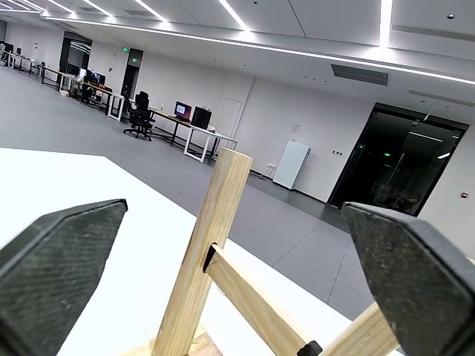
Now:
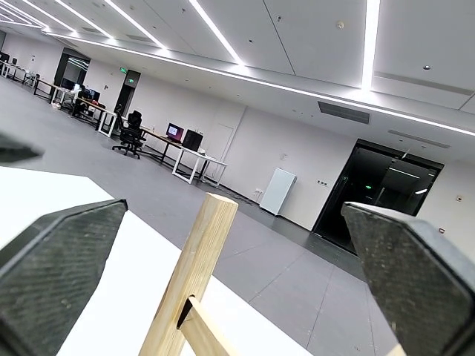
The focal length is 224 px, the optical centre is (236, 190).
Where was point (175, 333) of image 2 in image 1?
[202, 276]
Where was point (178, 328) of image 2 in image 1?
[204, 271]
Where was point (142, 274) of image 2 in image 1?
[165, 240]
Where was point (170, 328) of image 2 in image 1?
[197, 271]
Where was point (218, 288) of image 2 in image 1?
[237, 250]
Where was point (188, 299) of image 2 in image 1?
[211, 245]
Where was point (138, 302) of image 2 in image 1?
[164, 263]
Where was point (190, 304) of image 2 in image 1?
[213, 249]
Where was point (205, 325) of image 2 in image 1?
[229, 266]
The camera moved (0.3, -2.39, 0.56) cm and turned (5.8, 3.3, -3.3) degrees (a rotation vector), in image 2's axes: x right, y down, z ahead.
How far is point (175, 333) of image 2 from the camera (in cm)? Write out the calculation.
Same point in image 1: (202, 276)
Lens distortion: small
Without the rotation = (202, 276) rotated by (-5.8, -3.3, 3.3) degrees = (181, 302)
Disparity in y = 302 - 333 = -31 px
Pixels from centre = 302 - 190 = 112 px
Depth = (focal length · move down - pixels from centre · move ahead) / disparity = (224 · (-2.39) - 112 · 0.56) / (-31) = (-535.36 - 62.72) / (-31) = -598.08 / (-31) = 19.3 cm
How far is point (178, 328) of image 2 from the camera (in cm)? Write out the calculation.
Same point in image 1: (204, 271)
Lens distortion: small
Without the rotation = (204, 271) rotated by (-5.8, -3.3, 3.3) degrees = (183, 296)
Disparity in y = 296 - 328 = -32 px
Pixels from centre = 296 - 190 = 106 px
Depth = (focal length · move down - pixels from centre · move ahead) / disparity = (224 · (-2.39) - 106 · 0.56) / (-32) = (-535.36 - 59.36) / (-32) = -594.72 / (-32) = 18.6 cm
